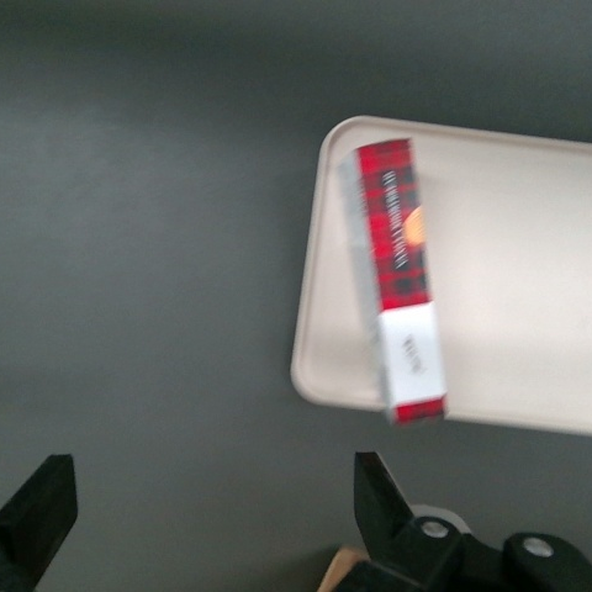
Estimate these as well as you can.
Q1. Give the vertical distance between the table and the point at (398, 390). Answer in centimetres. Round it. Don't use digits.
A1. five centimetres

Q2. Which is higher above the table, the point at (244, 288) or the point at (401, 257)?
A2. the point at (401, 257)

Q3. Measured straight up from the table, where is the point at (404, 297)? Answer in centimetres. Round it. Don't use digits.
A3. five centimetres

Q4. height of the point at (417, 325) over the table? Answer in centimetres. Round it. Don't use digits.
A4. five centimetres

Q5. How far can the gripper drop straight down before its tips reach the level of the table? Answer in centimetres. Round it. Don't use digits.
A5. thirty centimetres

